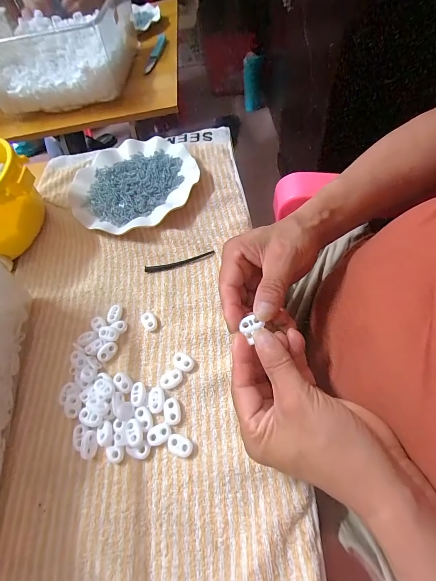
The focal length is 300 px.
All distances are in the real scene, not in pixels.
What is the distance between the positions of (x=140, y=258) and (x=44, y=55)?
1.944 feet

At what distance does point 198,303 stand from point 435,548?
24.2 cm

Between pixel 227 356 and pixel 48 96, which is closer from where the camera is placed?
pixel 227 356

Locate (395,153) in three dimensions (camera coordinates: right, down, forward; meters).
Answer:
(0.195, -0.153, 0.336)

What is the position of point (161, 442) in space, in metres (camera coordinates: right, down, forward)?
(-0.052, 0.133, 0.274)

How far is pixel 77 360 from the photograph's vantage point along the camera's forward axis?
1.029 feet

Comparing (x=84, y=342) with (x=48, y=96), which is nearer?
(x=84, y=342)

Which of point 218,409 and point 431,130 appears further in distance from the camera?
point 431,130

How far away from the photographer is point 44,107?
1.855 ft

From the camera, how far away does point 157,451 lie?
0.902 feet

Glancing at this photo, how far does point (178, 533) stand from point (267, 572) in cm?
6.8

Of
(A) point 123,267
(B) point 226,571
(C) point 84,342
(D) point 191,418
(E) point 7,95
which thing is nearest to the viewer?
(B) point 226,571

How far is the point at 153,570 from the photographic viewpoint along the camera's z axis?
240 millimetres

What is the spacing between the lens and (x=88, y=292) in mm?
359

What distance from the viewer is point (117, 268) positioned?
0.37 meters

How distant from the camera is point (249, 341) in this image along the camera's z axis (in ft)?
0.84

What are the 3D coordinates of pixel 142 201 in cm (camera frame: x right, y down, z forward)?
(-10.6, -12.5, 40.3)

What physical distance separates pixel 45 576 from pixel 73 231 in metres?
0.36

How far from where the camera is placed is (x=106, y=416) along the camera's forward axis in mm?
287

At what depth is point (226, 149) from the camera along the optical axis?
0.45 m

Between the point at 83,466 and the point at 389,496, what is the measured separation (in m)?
0.24

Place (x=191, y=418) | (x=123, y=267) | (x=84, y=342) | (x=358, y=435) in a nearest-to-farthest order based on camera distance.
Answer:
1. (x=358, y=435)
2. (x=191, y=418)
3. (x=84, y=342)
4. (x=123, y=267)

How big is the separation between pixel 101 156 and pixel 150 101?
0.25 meters
